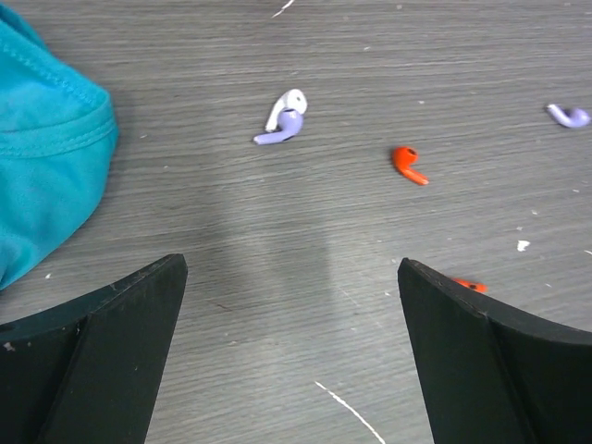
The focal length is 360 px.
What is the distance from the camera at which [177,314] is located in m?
0.142

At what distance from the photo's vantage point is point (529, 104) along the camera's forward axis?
0.278 m

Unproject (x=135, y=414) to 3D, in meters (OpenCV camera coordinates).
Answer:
(-0.047, 0.056, 0.105)

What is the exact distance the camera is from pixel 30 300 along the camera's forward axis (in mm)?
197

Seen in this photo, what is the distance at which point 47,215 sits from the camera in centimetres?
18.1

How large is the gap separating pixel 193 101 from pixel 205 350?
0.496ft

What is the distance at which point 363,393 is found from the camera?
236 millimetres

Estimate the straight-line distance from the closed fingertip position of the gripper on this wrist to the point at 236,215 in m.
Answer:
0.085

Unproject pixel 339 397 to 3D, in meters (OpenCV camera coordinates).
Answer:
(0.028, 0.112, 0.232)

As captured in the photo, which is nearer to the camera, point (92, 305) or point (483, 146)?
point (92, 305)

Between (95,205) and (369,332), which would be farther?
(369,332)

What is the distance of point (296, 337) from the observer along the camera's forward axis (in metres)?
0.228

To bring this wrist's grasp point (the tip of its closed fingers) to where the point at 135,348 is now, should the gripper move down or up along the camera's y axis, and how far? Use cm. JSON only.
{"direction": "down", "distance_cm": 1.9}

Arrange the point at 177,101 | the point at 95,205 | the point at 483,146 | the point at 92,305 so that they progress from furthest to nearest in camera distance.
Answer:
the point at 483,146 → the point at 177,101 → the point at 95,205 → the point at 92,305

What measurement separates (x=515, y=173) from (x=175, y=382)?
277 mm

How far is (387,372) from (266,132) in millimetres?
176

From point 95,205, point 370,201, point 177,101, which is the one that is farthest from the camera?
point 370,201

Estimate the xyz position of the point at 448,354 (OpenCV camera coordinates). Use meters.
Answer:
(0.044, 0.038, 0.103)

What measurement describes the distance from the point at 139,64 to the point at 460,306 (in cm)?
21.8

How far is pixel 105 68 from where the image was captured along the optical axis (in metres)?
0.212

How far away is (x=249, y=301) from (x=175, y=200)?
0.076 metres

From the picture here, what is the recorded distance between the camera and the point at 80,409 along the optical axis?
7.8cm

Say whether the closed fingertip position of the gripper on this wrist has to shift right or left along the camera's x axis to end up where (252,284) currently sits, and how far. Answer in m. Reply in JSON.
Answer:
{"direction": "left", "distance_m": 0.024}

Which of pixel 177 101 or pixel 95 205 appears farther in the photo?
pixel 177 101

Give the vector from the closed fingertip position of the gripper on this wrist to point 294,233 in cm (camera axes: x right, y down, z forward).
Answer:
(0.1, -1.0, 8.2)

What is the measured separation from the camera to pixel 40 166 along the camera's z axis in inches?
7.11

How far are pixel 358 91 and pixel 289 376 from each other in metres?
0.193
